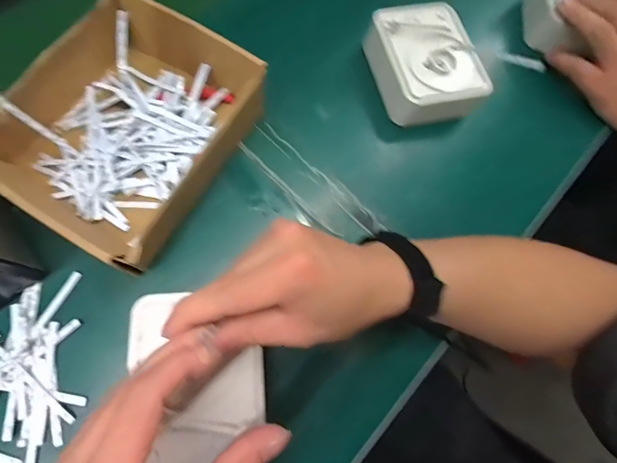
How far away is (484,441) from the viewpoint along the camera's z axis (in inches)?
16.87

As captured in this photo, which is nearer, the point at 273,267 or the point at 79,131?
the point at 273,267

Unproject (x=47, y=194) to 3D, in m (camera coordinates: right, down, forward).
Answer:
(-0.241, -0.035, 0.283)

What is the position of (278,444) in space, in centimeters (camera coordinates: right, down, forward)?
(-1.6, 10.1, 16.8)

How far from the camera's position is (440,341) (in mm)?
325

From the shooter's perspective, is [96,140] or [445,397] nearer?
[96,140]

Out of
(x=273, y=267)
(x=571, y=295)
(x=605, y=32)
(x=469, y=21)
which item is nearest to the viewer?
(x=273, y=267)

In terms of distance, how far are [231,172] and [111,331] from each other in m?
0.179

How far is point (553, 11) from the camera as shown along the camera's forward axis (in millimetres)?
401

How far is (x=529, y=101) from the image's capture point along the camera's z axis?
0.414 metres

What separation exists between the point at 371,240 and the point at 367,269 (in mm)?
57

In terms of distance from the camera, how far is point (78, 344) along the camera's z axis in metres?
0.270

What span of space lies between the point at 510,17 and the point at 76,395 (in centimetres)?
65.0

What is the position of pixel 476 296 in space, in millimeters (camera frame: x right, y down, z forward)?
(135, 51, 292)

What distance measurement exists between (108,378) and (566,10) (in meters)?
0.602

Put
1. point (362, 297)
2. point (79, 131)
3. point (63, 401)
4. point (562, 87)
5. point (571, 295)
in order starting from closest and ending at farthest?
point (362, 297), point (63, 401), point (571, 295), point (79, 131), point (562, 87)

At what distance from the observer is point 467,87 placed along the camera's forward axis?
35.0cm

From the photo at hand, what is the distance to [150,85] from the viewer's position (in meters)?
0.333

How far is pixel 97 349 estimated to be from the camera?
273mm

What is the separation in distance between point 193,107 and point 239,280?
22.5 cm

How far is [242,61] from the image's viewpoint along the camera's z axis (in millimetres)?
291

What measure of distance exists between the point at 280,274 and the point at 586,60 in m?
0.442

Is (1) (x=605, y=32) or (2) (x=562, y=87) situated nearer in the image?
(1) (x=605, y=32)
